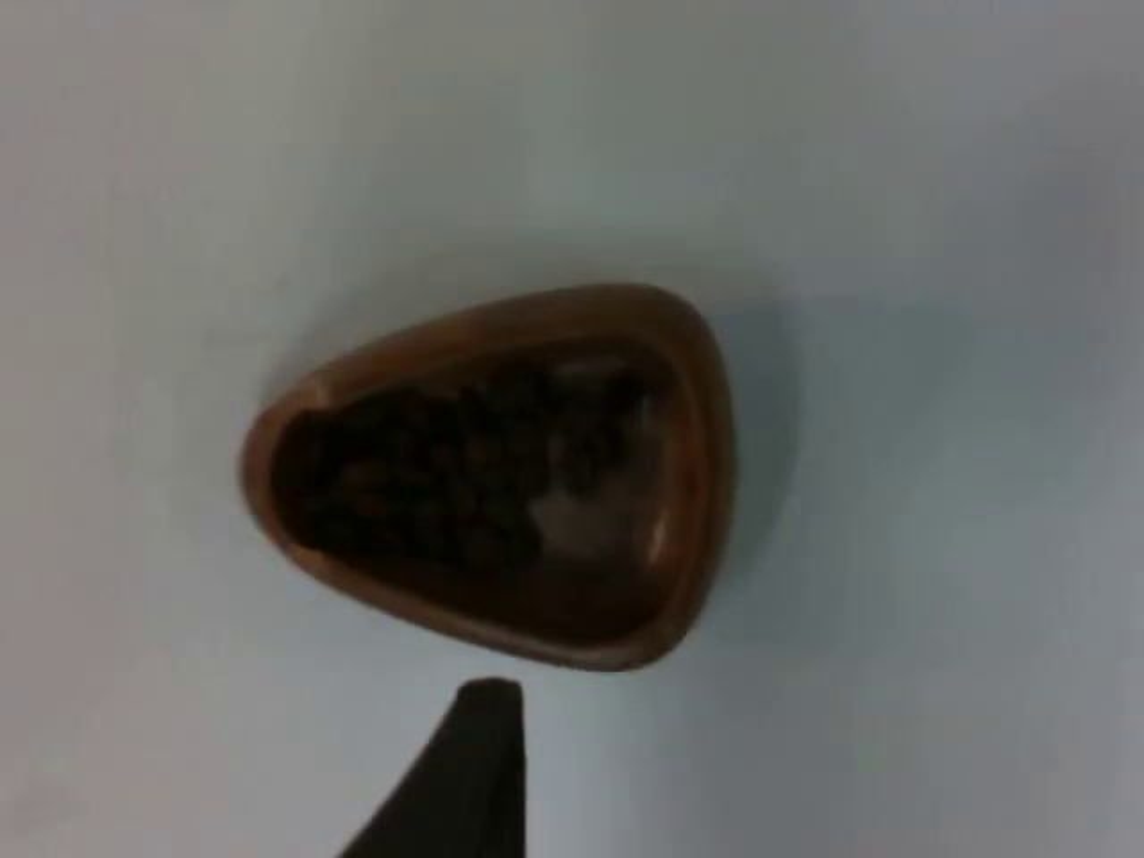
Actual length of the bowl, please. Measure in centimetres. Format: JSON
Answer:
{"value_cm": 9.5}
For my lab report, what is the width of the bowl, in centimetres? Format: JSON
Answer:
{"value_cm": 6.6}
What's the depth to the bowl, in centimetres? Format: JSON
Answer:
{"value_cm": 22.2}
